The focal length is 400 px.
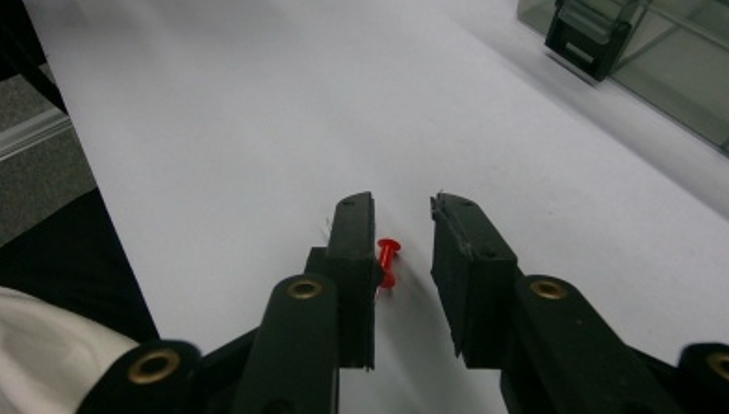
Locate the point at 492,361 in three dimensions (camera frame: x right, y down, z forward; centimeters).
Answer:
(2.4, 2.9, 7.5)

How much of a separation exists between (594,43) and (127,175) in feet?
0.582

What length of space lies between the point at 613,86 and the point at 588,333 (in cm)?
13.0

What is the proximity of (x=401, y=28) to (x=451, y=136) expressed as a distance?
0.211 feet

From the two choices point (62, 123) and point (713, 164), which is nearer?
point (713, 164)

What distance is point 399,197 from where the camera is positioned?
0.447 feet

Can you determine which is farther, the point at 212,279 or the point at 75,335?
the point at 75,335

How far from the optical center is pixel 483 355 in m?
0.075

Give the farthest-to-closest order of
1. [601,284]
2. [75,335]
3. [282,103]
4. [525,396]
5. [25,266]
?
[25,266] > [75,335] > [282,103] > [601,284] > [525,396]

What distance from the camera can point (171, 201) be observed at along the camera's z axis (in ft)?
0.476

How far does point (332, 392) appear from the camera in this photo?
0.161 feet

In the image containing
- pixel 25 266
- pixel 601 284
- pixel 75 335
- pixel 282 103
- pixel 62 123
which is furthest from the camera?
pixel 62 123

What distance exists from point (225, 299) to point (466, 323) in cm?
8.0

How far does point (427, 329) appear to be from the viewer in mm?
115

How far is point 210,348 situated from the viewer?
0.385 ft

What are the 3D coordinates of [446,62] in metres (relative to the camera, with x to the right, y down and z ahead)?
(0.034, -0.060, 0.166)

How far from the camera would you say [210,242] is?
0.444ft

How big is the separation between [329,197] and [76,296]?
6.62 inches

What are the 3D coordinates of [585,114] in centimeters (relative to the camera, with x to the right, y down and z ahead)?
(8.2, -3.4, 14.6)

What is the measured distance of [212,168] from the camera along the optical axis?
15.0cm

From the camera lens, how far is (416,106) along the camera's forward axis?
0.156m

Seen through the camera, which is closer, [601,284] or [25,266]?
[601,284]
